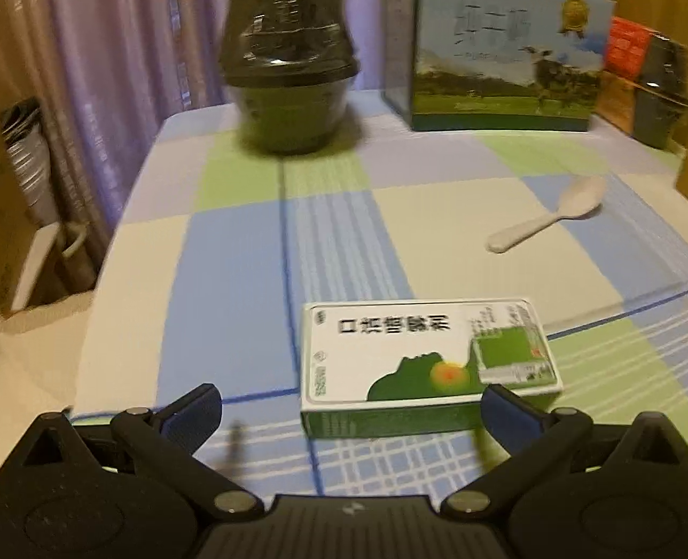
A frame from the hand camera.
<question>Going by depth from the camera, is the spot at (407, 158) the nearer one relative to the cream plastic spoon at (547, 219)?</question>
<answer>no</answer>
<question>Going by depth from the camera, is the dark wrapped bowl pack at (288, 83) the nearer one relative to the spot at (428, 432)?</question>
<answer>no</answer>
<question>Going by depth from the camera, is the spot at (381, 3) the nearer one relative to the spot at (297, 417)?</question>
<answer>no</answer>
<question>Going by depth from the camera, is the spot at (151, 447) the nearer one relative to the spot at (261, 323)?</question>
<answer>yes</answer>
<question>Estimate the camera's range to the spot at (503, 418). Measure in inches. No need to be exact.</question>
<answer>roughly 4 inches</answer>
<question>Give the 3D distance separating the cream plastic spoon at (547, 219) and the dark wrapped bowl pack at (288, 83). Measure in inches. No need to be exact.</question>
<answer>roughly 9 inches</answer>
